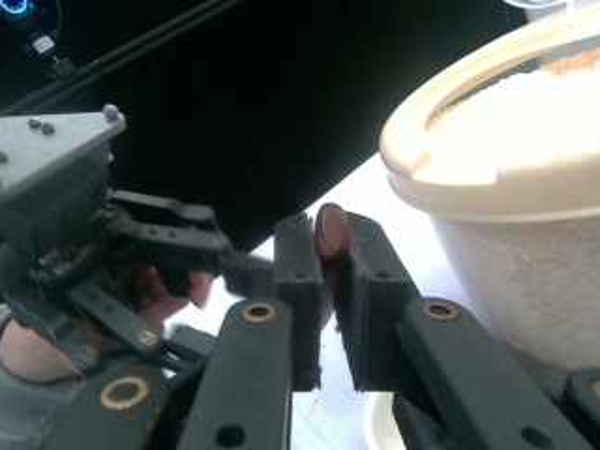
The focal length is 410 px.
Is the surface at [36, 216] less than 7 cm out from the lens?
No.
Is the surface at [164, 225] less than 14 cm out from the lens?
No.
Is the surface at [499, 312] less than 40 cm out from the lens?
Yes.
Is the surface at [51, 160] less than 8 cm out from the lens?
No.
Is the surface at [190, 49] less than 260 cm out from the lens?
Yes.
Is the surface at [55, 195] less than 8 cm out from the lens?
No.
